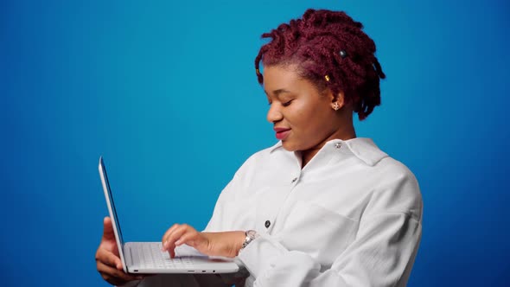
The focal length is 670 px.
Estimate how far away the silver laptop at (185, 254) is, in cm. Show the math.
Opposite edges: (98, 159), (239, 269)
Physical size ≈ 40.4 cm
Size in pixels = √((239 − 98)² + (269 − 159)²) = 179 px
Depth = focal length × physical size / size in pixels = 670 × 40.4 / 179 = 151.2 cm
